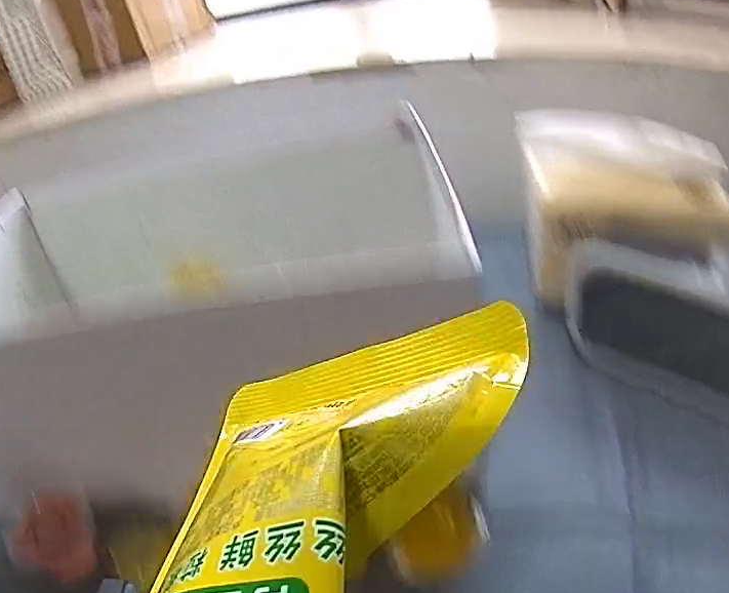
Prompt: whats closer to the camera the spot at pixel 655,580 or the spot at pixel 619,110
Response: The spot at pixel 655,580, by the look of it.

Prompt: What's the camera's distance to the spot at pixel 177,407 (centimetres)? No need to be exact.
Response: 25 cm or so.

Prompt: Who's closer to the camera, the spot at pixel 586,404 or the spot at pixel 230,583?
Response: The spot at pixel 230,583, by the look of it.

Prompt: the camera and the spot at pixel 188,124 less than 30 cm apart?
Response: No

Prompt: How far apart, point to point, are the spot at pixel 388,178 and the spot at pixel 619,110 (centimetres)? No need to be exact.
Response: Estimated: 24 cm.

